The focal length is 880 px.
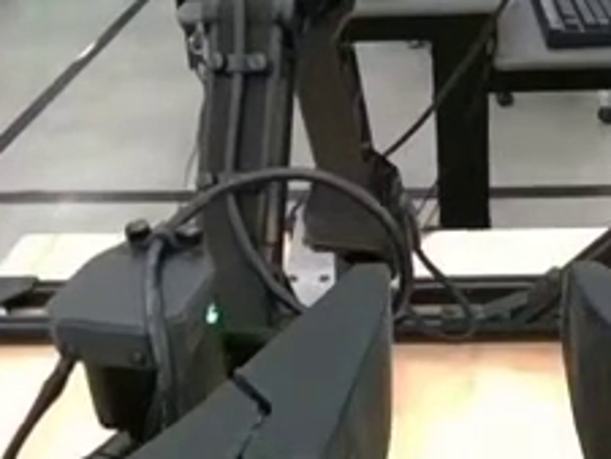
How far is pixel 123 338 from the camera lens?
0.36m

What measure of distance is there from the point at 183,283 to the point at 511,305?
456mm

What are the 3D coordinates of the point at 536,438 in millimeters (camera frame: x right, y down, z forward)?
(174, 156, 662)

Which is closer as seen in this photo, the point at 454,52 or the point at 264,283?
the point at 264,283

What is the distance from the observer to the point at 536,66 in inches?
44.97

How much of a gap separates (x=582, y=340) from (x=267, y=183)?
355 mm

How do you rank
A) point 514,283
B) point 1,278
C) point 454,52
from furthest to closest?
point 454,52 → point 1,278 → point 514,283

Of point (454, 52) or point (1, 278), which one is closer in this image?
point (1, 278)

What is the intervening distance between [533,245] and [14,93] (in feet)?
10.45

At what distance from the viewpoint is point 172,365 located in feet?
1.21

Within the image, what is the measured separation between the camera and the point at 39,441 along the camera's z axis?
0.72 metres

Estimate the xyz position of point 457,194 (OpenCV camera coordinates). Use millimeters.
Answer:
(222, -52, 1259)

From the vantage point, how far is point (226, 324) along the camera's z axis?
0.45 m

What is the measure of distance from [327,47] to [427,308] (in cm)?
30.3

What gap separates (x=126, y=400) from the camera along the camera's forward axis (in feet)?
1.27

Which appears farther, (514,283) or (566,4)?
(566,4)

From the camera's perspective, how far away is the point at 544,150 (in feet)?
9.32

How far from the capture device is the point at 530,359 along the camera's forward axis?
29.05 inches

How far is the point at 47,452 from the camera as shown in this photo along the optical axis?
2.327 ft

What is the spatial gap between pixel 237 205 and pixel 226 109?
0.167 feet

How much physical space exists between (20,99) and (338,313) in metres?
3.73

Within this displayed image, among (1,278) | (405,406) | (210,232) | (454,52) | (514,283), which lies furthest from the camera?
(454,52)

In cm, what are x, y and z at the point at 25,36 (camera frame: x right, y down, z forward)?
(-132.4, -92.6, 425.6)
